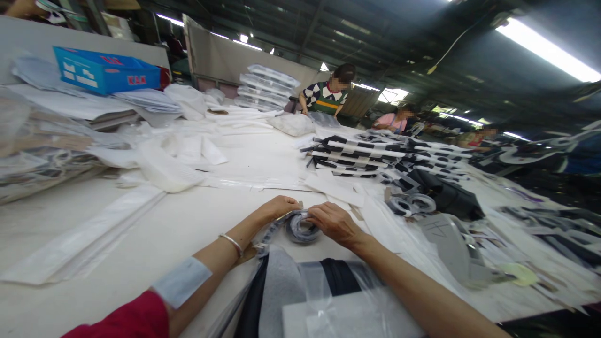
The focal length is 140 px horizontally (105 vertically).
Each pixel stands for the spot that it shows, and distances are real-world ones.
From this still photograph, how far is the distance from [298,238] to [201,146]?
52.2 cm

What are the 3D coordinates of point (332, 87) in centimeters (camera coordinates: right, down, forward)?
(34.4, -96.2, 138.0)

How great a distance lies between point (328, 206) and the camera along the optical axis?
34.7 cm

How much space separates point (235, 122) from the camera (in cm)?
83.7

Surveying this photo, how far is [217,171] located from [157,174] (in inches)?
5.92

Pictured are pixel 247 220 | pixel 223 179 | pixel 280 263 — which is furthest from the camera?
pixel 223 179

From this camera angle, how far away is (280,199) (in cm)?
36.8

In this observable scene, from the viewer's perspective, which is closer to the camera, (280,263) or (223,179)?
(280,263)

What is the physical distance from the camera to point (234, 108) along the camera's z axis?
94.6 centimetres

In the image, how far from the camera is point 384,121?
1965 millimetres

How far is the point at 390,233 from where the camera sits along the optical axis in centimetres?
43.8

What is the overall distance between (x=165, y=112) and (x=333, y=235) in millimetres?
847

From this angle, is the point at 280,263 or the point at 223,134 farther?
the point at 223,134

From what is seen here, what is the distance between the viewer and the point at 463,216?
588mm

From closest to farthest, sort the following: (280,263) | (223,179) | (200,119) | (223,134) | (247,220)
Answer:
1. (280,263)
2. (247,220)
3. (223,179)
4. (223,134)
5. (200,119)

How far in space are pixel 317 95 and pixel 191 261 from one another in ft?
5.237

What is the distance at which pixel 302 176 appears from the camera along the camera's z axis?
0.560m

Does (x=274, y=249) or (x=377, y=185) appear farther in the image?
(x=377, y=185)

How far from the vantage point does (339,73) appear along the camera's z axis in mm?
1120

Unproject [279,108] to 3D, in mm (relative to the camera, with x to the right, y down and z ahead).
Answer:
(-134, -575, 1146)

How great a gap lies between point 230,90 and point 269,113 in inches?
47.43

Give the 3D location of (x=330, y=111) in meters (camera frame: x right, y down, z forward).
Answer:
(0.355, -0.713, 1.498)

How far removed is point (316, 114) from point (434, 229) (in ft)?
4.492
